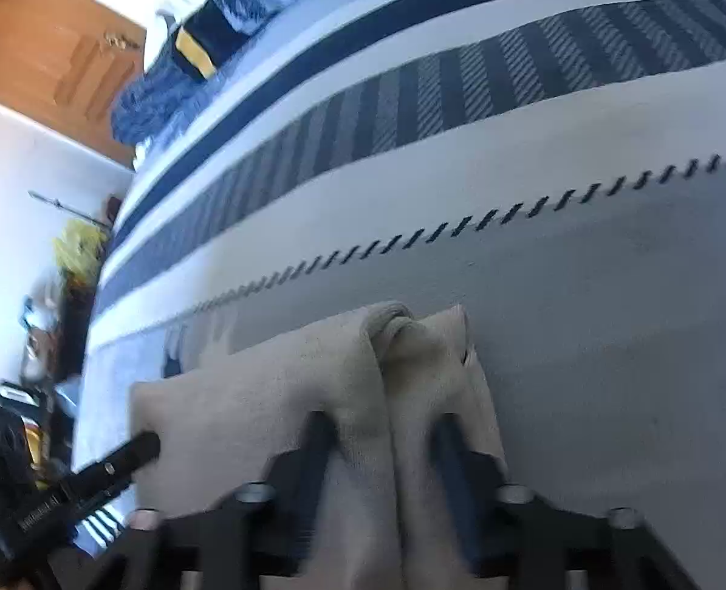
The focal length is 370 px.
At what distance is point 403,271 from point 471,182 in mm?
61

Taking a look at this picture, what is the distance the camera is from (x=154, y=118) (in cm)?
79.6

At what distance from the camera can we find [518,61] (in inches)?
7.77

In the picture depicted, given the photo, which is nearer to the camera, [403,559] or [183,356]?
[403,559]

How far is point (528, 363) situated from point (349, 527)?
9.6 centimetres

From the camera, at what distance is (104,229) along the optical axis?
1.42 m

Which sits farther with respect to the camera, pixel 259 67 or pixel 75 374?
pixel 75 374

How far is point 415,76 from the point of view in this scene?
25.1 cm

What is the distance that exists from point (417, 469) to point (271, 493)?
0.190 ft

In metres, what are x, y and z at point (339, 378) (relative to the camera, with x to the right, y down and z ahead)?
(-0.008, 0.028, 0.125)

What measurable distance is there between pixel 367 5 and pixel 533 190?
14.81 inches

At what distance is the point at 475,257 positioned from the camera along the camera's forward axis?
173 millimetres

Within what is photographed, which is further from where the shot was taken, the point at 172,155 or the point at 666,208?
the point at 172,155

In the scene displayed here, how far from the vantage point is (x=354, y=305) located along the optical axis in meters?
0.21

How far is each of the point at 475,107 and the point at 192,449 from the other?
0.26 metres

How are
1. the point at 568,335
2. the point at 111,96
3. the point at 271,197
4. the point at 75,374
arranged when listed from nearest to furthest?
the point at 568,335 → the point at 271,197 → the point at 75,374 → the point at 111,96

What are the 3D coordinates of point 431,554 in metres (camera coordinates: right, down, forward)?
(0.023, 0.089, 0.104)

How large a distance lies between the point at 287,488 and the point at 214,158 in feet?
1.54

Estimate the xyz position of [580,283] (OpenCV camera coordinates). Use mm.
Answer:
(91, -6, 138)

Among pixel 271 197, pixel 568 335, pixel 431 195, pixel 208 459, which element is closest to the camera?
pixel 568 335

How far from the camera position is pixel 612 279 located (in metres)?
0.13

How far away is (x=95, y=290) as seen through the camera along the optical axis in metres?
1.38

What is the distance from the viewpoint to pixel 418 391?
4.86 inches
